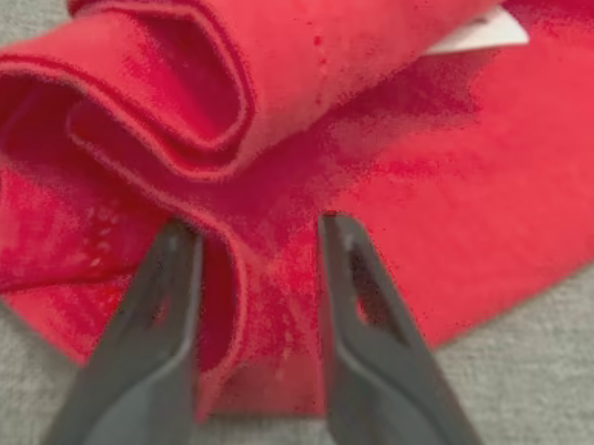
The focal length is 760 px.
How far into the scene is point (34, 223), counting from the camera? ~9.8 cm
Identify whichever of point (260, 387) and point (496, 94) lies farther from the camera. point (496, 94)
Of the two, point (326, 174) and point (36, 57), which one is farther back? point (326, 174)
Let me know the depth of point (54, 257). ~9.9 cm
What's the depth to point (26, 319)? ~9.7 cm
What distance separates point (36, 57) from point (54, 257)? ~2.7 cm
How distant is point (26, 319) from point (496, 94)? ~9.5 cm
